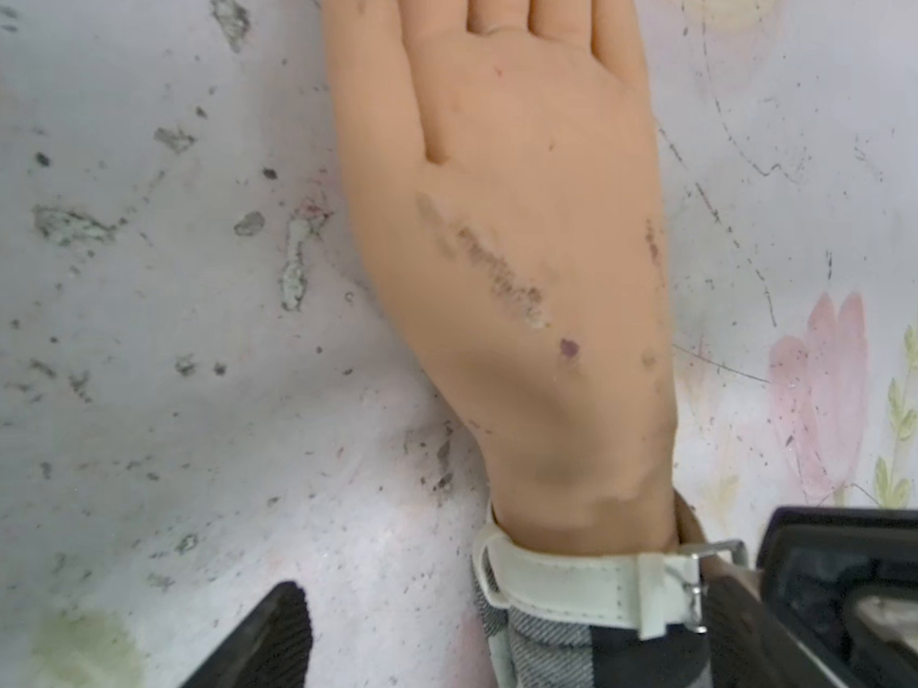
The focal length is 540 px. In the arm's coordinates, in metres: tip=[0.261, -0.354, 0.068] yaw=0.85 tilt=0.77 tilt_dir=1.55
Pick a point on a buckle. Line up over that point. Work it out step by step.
Buckle: at (697, 550)
Where the gripper would land: (387, 521)
Error right in the image ≈ 0.052 m
Error up in the image ≈ -0.003 m
Image right, in the arm's axes = (cos(yaw), sin(yaw)) = (cos(0.85), sin(0.85)) = (0.660, 0.751)
Image up, in the arm's axes = (-sin(yaw), cos(yaw)) = (-0.751, 0.660)
Move = error right * image right + error up * image up = 0.052 * (0.660, 0.751) + (-0.003) * (-0.751, 0.660) = (0.037, 0.037) m
New position = tip + move = (0.261, -0.354) + (0.037, 0.037) = (0.298, -0.317) m
Distance to move = sqrt(0.037^2 + 0.037^2) = 0.052 m
Lined up to begin with (within 0.02 m)? 0.052 >= 0.02, so no
